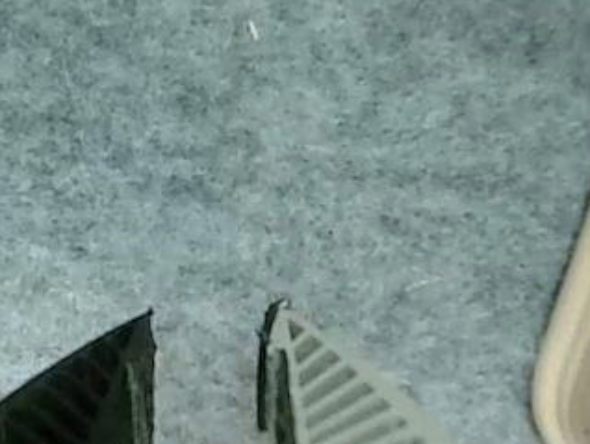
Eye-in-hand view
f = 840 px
Say the depth of pixel x=416, y=268. Report lengths in inches. Round it. Tell me briefly.
Around 5 inches.

Say the depth of pixel x=104, y=192. Report lengths in inches. Round it. Tell me briefly.
Around 5 inches.

Say the depth of pixel x=130, y=75. Report lengths in inches. Round it. Tell me briefly.
Around 5 inches.

